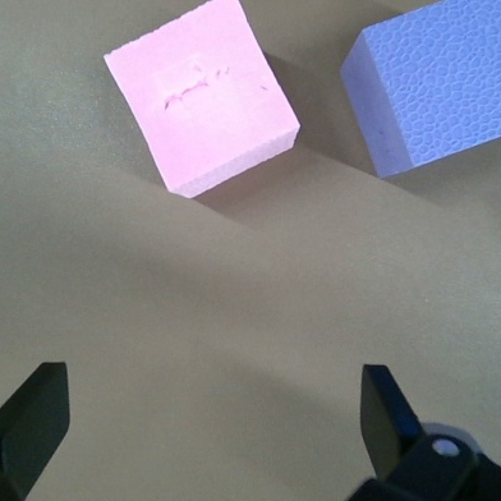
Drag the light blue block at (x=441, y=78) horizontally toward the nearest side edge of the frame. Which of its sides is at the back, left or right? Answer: left
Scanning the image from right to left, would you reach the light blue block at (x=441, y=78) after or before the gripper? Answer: before
